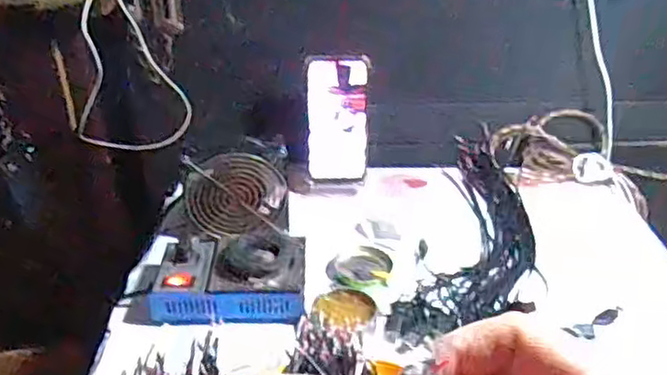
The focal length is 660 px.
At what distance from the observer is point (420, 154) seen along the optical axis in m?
0.940

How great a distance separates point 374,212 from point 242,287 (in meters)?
0.243

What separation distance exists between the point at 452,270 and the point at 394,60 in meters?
0.334

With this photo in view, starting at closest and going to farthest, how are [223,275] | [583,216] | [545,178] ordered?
[223,275], [583,216], [545,178]

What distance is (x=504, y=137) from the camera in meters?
0.906

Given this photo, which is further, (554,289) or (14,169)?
(14,169)

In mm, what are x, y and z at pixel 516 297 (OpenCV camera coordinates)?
(185, 111, 670)

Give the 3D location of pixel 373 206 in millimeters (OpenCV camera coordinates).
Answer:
(51, 24, 844)

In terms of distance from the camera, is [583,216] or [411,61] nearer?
[583,216]

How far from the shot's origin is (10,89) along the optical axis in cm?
87.7

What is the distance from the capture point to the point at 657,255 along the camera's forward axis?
749 millimetres

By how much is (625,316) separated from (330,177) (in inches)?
14.85

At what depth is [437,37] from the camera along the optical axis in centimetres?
89.3

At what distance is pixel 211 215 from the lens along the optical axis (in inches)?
30.14

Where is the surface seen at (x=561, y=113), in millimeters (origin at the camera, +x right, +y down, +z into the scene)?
(305, -99, 886)

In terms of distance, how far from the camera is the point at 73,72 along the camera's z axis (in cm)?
88.1

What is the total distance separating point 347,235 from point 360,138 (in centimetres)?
13.2

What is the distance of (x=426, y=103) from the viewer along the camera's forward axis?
3.021ft

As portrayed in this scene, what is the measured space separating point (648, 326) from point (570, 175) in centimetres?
30.2

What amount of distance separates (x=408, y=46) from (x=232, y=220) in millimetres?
344

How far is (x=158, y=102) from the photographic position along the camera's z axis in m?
0.879

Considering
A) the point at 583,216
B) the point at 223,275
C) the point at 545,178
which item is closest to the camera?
the point at 223,275

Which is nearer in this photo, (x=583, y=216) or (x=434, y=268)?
(x=434, y=268)
